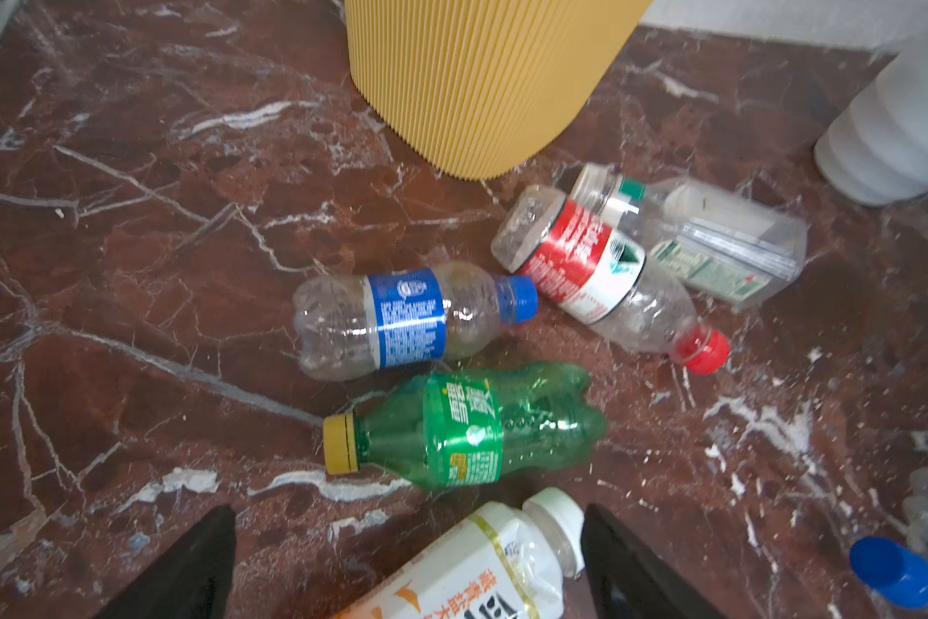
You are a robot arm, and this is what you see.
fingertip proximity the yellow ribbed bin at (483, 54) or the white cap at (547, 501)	the white cap
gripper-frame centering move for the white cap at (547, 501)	8.2 cm to the right; 10.2 cm down
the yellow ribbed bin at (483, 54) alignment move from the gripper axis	5.1 cm to the right; 11.4 cm up
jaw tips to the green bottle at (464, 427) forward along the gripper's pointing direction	9.3 cm
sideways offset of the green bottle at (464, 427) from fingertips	3.2 cm to the right
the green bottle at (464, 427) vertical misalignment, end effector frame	5.4 cm down
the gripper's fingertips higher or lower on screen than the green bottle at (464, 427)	lower
